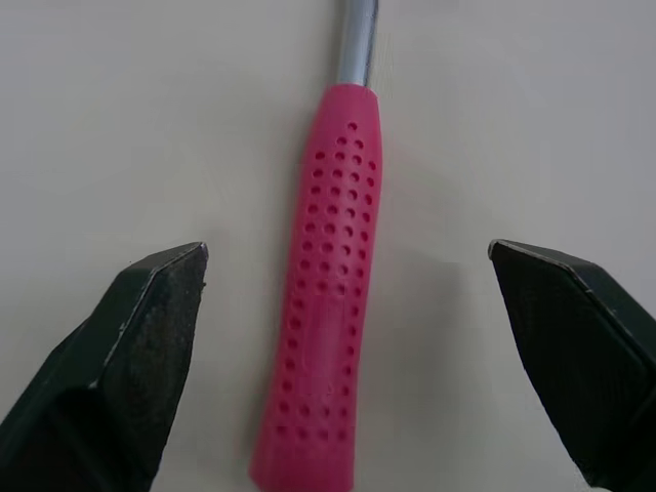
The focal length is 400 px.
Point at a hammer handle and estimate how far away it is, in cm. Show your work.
Pixel: (329, 329)
Edges: (290, 243), (373, 251)
Size in the image = √((373 - 290)² + (251 - 243)²) = 83 px
Actual size ≈ 2.2 cm
Depth = focal length × actual size / size in the image = 400 × 2.2 / 83 = 10.6 cm
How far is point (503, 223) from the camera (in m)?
0.115
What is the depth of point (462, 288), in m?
0.111
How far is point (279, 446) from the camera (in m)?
0.093
